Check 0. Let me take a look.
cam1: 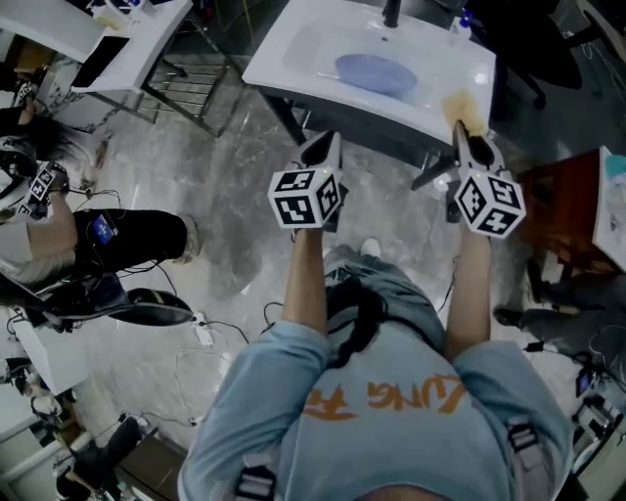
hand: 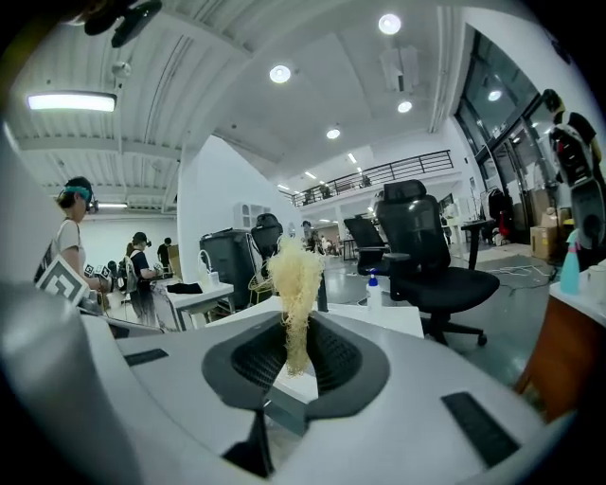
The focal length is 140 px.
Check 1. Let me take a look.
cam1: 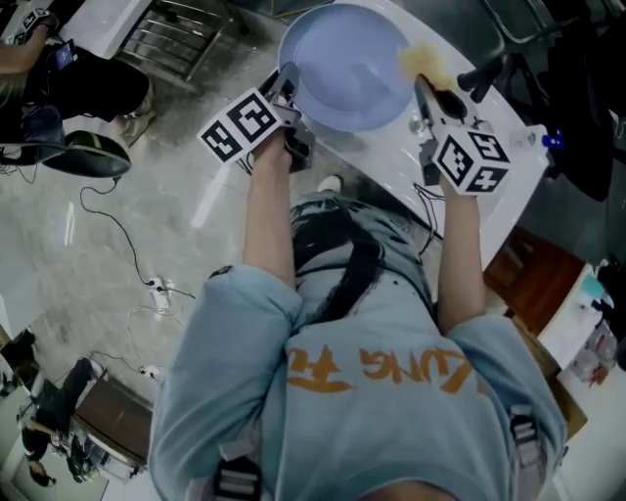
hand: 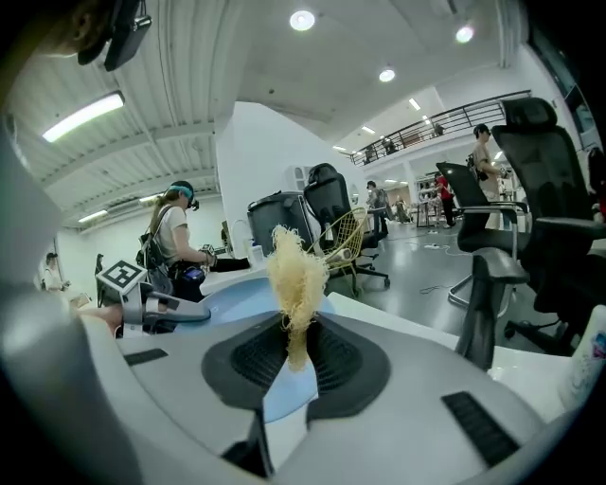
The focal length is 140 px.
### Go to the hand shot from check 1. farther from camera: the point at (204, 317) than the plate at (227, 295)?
No.

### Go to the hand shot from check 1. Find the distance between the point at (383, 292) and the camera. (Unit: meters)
1.10 meters.

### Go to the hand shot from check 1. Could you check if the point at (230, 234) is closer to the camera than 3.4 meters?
Yes.

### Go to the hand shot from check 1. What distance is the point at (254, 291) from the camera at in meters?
0.27 meters.

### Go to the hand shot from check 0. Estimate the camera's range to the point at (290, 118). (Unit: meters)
4.38 meters.

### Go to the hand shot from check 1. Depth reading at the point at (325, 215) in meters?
1.28 meters.

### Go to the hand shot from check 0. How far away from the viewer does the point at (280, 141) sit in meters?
5.53 meters.

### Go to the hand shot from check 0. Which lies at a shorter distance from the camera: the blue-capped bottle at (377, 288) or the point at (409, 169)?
The blue-capped bottle at (377, 288).

